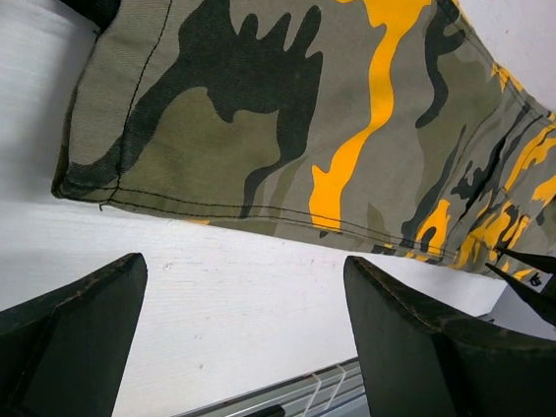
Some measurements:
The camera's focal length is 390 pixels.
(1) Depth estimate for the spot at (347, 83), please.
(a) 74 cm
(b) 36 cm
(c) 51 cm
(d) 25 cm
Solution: (d)
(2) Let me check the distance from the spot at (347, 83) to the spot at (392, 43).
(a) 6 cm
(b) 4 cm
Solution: (b)
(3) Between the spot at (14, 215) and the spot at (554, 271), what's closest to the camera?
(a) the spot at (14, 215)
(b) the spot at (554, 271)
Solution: (a)
